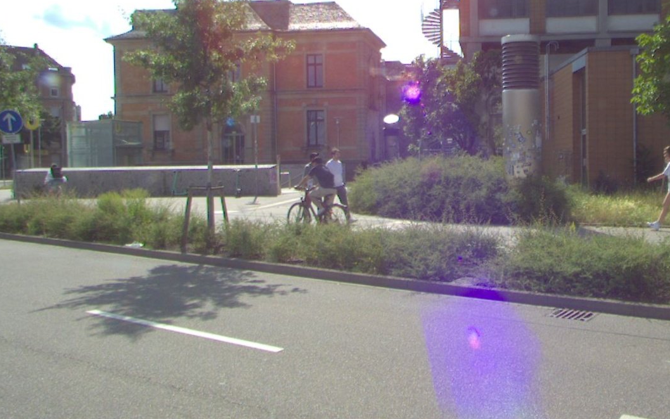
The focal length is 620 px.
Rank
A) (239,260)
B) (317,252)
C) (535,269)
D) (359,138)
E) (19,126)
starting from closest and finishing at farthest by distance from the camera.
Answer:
(535,269), (317,252), (239,260), (19,126), (359,138)

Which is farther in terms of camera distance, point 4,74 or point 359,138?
point 359,138

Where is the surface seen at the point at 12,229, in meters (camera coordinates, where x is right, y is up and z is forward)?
(-7.78, -0.43, 16.84)

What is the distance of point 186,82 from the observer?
12.3 m

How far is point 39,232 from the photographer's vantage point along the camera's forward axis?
640 inches

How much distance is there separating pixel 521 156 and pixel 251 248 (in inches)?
277

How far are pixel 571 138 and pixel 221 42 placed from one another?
15.5 metres

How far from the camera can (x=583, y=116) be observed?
73.7ft

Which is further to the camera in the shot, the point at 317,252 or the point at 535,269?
the point at 317,252

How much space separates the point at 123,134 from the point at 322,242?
3519 centimetres

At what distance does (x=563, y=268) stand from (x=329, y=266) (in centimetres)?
374

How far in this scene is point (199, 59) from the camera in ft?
39.4

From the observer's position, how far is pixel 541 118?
14.4 metres

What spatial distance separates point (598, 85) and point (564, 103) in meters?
4.29

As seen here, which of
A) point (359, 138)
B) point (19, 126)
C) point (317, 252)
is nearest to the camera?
point (317, 252)

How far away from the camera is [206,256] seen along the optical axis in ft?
36.9

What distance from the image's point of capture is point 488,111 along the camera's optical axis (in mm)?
38190

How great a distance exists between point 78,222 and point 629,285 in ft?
39.0

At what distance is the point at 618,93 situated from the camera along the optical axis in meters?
19.7

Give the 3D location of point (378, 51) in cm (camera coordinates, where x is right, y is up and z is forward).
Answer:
(367, 1255, 5099)

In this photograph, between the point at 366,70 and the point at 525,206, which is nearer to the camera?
the point at 525,206

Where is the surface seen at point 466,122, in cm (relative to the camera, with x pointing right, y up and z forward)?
(614, 387, 2821)

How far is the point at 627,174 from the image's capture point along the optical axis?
1980 cm
